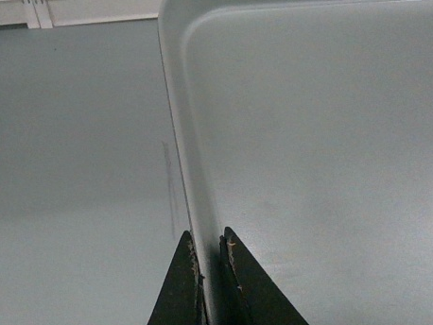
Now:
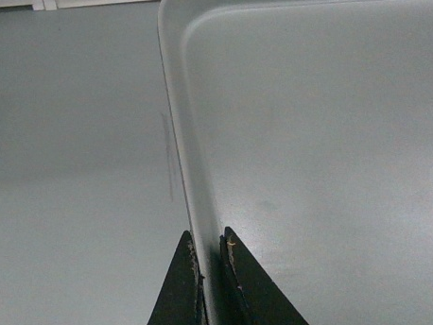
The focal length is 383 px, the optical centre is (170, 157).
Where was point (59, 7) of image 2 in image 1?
[54, 25]
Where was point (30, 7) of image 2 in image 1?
[25, 25]
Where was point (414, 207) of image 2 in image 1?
moved
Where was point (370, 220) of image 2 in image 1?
moved
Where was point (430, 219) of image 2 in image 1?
moved
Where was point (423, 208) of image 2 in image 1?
moved
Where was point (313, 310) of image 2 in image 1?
moved
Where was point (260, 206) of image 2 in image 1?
moved
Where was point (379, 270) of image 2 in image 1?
moved
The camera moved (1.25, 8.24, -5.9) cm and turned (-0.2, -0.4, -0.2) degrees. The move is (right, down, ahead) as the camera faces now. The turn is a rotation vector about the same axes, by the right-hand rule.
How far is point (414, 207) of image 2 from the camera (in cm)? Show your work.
In image 1: it moved, so can't triangulate
Estimated depth: about 11.2 cm
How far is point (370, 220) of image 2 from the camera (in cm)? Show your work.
In image 1: it moved, so can't triangulate
Estimated depth: about 10.9 cm
